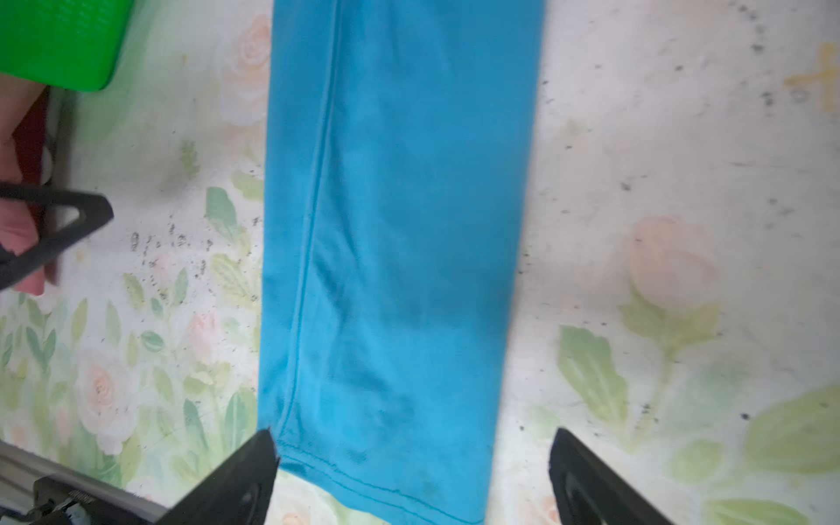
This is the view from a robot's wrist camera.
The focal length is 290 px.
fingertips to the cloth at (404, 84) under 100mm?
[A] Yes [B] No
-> B
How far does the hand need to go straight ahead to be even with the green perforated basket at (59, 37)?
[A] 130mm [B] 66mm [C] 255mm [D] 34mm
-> C
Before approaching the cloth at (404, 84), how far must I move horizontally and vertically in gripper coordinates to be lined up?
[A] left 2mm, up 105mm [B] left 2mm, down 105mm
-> A
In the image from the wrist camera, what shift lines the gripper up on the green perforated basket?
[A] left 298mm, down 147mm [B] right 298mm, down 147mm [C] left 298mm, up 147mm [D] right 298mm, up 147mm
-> C
